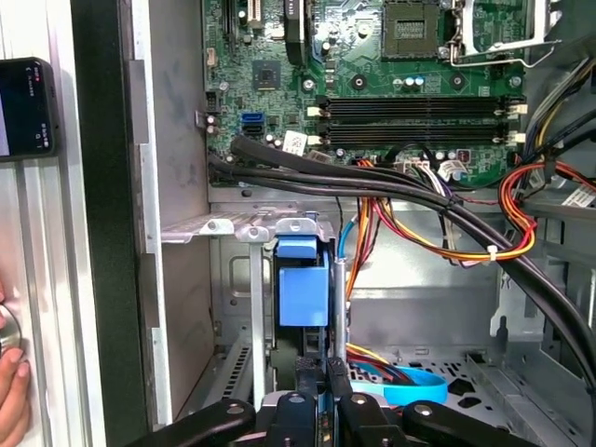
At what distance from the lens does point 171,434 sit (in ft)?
0.309

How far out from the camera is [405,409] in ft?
0.351

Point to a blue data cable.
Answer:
[418,385]

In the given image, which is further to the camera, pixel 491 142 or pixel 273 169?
pixel 491 142

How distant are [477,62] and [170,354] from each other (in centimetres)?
29.8

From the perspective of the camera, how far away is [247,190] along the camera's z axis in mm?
310

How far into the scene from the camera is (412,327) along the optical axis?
12.88 inches

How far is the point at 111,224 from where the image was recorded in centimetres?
14.5

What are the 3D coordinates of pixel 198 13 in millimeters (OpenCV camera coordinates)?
(-78, -167, 285)

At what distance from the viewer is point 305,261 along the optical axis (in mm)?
163

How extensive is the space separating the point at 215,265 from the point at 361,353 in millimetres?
158

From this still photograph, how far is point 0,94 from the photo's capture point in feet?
1.000

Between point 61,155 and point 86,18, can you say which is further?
point 61,155

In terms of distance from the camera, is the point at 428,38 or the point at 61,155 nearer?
the point at 428,38

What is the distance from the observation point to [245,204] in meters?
0.314

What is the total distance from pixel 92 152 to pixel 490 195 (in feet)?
0.917

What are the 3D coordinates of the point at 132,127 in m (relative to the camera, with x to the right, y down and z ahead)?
(-0.066, -0.040, 0.145)

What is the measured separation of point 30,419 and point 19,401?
0.032m
